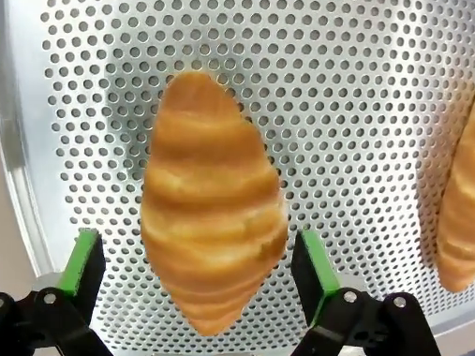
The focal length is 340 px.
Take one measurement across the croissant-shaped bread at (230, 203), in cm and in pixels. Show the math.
Real span ≈ 6.1 cm
Edge pixels: (141, 203), (282, 203)
Span in pixels = 282 − 141 = 141 px
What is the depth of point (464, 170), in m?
0.151
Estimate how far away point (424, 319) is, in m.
0.069
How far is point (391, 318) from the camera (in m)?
0.074
